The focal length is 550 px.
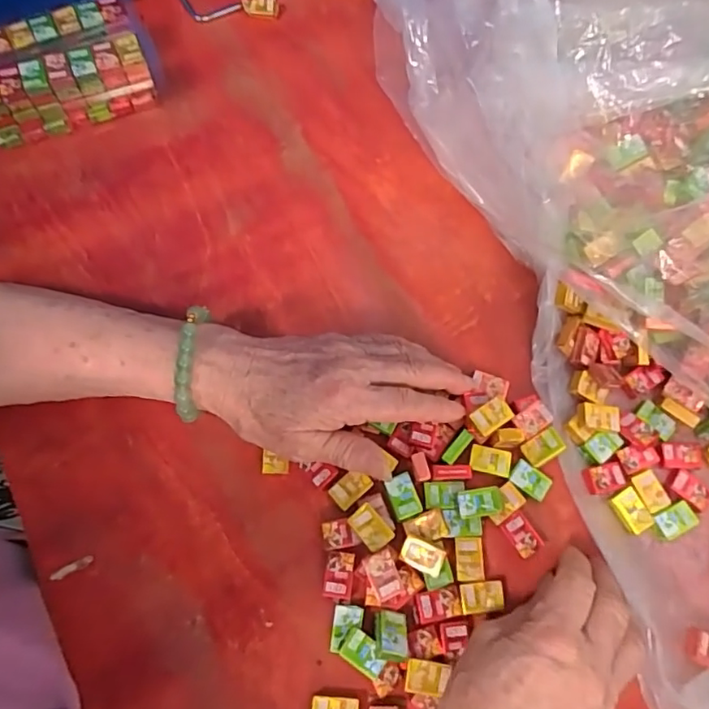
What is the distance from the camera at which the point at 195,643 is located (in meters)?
0.323

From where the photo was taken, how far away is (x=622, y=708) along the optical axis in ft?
1.067

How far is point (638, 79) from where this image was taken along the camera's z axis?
1.098 feet

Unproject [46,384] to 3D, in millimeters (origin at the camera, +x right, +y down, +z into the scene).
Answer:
(-179, 17, 329)

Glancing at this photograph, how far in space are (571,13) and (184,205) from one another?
0.959 ft

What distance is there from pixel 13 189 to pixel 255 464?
0.278 metres

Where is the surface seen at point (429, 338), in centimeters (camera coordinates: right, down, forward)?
(5.3, -1.2, 39.2)

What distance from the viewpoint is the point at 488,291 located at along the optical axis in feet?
1.321

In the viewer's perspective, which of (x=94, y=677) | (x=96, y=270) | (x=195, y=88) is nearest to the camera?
(x=94, y=677)

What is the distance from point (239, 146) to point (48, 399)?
0.233 m

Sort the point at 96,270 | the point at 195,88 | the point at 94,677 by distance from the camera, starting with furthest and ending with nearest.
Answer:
1. the point at 195,88
2. the point at 96,270
3. the point at 94,677

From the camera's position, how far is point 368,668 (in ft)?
1.007

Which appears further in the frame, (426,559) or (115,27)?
(115,27)

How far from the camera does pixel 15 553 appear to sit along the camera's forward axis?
1.119ft

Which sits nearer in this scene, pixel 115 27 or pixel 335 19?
pixel 115 27

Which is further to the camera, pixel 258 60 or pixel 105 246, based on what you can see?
pixel 258 60

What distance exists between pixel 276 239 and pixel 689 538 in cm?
34.5

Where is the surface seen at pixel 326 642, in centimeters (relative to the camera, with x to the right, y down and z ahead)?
(-1.6, 16.7, 32.3)

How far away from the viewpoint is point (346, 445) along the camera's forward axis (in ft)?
1.069

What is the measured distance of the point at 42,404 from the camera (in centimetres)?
35.8

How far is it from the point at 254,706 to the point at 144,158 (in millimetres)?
385

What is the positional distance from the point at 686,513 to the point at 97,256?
43.3 centimetres

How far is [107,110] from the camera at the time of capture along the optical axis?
43.6 cm
